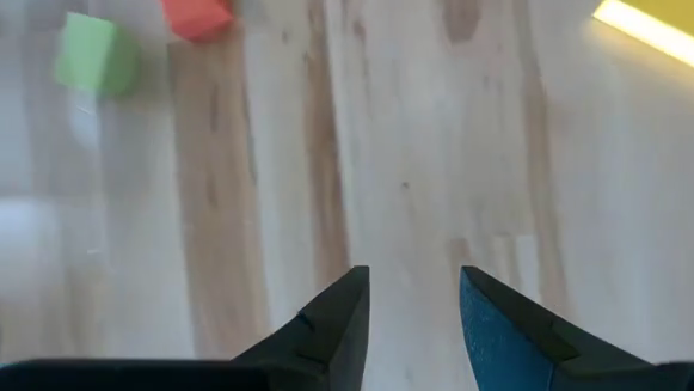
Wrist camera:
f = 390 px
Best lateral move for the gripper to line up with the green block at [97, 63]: left.
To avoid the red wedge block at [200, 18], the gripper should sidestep right.
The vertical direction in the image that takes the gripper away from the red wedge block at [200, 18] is down.
